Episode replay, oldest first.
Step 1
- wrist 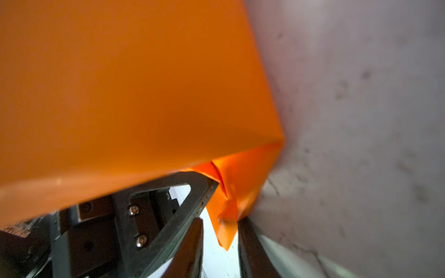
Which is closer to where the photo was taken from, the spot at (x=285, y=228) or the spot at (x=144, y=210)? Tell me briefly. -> I'd say the spot at (x=285, y=228).
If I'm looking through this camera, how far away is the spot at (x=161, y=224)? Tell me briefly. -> 13.1 cm.
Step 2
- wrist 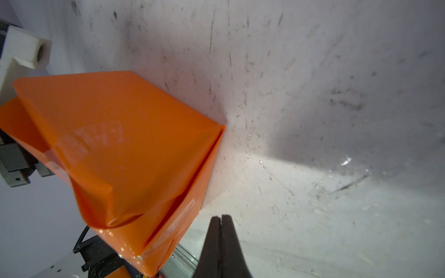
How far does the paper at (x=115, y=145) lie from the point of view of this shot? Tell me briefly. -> Around 9.1 cm.
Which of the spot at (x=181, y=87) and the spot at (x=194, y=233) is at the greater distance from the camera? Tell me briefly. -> The spot at (x=194, y=233) is further away.
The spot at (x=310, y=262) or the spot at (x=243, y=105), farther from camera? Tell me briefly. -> It would be the spot at (x=310, y=262).
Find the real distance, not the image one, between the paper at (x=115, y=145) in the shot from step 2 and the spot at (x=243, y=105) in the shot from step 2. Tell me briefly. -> 8.2 cm or so.
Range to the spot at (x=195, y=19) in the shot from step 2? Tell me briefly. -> The depth is 10.3 cm.
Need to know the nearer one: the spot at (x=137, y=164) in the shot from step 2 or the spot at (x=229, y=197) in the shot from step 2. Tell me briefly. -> I'd say the spot at (x=137, y=164) in the shot from step 2.
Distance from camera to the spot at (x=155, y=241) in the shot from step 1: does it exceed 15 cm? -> nope
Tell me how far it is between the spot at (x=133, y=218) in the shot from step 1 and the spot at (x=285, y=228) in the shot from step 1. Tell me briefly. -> It's about 10.7 cm.
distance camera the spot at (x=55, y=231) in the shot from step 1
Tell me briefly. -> Roughly 10.7 cm.
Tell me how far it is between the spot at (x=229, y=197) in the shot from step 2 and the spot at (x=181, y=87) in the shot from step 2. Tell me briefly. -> I get 10.9 cm.
